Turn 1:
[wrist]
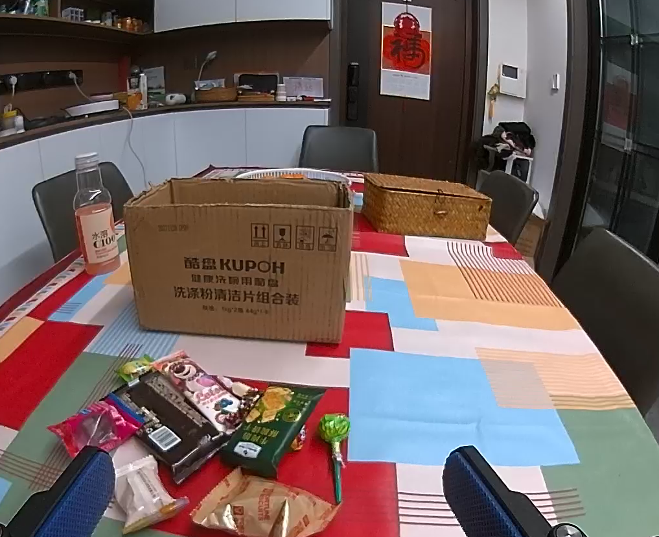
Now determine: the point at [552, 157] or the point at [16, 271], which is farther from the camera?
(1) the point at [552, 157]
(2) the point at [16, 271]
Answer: (1) the point at [552, 157]
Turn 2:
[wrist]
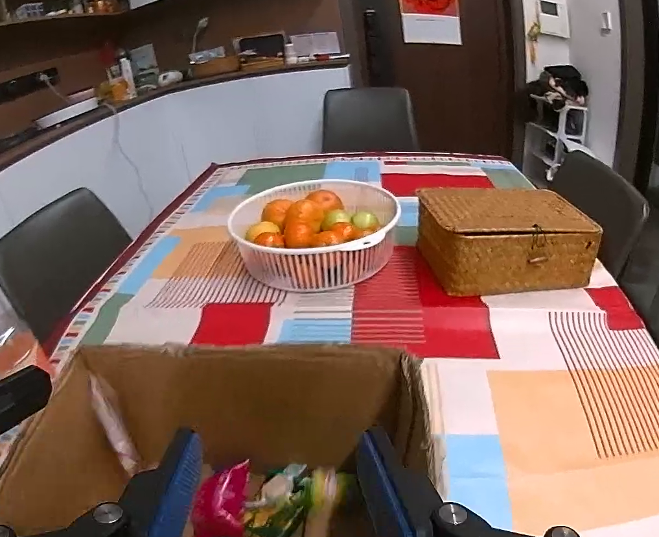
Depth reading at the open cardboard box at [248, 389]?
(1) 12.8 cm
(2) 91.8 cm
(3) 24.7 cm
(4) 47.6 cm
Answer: (3) 24.7 cm
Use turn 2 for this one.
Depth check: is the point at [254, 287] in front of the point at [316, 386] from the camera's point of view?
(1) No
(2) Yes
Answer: (1) No
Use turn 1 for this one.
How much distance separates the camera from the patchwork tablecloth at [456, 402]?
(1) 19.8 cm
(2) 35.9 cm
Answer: (2) 35.9 cm
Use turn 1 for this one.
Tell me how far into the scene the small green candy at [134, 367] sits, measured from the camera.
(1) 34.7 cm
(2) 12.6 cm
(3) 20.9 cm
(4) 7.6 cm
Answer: (1) 34.7 cm
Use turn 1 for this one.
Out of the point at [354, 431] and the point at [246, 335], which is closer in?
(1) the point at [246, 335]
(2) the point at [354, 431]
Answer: (2) the point at [354, 431]
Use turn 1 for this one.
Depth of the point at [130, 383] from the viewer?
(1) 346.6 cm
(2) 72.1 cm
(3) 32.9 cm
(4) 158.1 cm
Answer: (3) 32.9 cm
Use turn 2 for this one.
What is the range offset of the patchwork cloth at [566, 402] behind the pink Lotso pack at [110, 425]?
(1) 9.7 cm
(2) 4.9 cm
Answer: (1) 9.7 cm
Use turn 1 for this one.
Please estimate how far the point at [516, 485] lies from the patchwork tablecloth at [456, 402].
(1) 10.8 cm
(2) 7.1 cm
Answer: (1) 10.8 cm
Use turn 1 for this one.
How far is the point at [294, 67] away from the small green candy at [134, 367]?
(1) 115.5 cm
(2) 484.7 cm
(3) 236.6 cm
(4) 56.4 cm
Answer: (3) 236.6 cm
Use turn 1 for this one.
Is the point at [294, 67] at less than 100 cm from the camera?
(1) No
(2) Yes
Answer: (1) No
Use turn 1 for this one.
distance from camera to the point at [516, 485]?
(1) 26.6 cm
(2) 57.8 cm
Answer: (1) 26.6 cm
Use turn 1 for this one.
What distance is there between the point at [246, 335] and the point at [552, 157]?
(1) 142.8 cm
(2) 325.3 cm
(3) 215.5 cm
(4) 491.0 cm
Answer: (3) 215.5 cm
